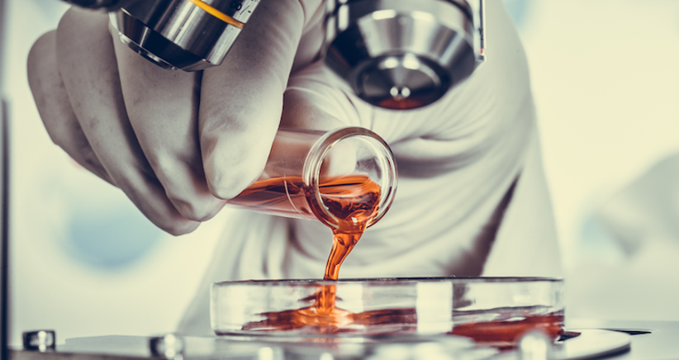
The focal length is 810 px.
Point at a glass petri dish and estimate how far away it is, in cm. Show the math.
Location: (391, 307)
Edges: (210, 310), (562, 307)
Size in the image = √((562 − 210)² + (310 − 307)²) = 352 px
True size ≈ 9.2 cm
Distance = focal length × true size ÷ size in the image = 810 × 9.2 ÷ 352 = 21.2 cm
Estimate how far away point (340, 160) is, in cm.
26.4
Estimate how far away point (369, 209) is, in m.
0.29
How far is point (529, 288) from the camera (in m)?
0.22
